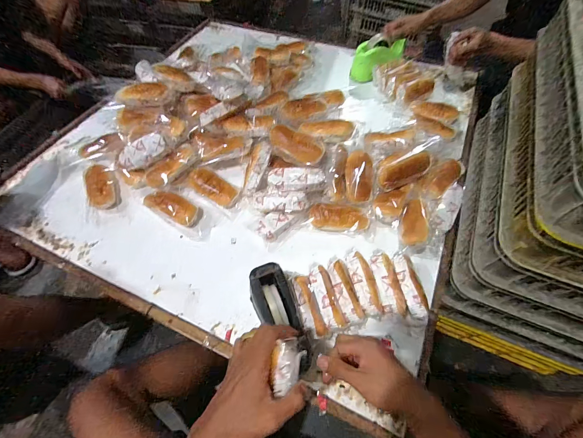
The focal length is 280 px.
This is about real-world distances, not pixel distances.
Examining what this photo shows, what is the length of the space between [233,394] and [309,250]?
1.293 ft

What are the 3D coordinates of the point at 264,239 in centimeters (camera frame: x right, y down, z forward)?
(-6.7, 5.2, 69.4)

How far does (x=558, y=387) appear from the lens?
70.8cm

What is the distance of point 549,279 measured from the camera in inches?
17.83

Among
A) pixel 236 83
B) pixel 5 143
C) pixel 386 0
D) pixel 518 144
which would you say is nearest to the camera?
pixel 518 144

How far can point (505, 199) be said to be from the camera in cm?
50.1

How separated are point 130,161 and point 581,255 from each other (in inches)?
36.05

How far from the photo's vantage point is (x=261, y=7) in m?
1.408

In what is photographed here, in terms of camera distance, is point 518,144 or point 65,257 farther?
point 65,257

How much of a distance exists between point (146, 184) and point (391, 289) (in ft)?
2.175

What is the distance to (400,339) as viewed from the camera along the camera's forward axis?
0.584 metres

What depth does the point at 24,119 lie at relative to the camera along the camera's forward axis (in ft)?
3.693

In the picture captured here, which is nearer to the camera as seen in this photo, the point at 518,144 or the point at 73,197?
the point at 518,144

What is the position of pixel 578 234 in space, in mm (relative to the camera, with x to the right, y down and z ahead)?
(374, 20, 363)

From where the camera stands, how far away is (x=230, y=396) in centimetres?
32.0

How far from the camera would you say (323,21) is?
143.5 centimetres

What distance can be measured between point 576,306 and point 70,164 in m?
1.231

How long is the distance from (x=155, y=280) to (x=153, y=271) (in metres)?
0.022

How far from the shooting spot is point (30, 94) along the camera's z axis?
1141 millimetres

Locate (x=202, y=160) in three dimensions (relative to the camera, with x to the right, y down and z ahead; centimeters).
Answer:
(-24.4, -16.1, 76.9)

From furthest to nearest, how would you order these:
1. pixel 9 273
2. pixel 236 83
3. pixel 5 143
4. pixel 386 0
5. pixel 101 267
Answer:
pixel 386 0, pixel 5 143, pixel 9 273, pixel 236 83, pixel 101 267

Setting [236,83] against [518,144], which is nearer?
[518,144]

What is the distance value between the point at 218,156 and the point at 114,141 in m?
0.345
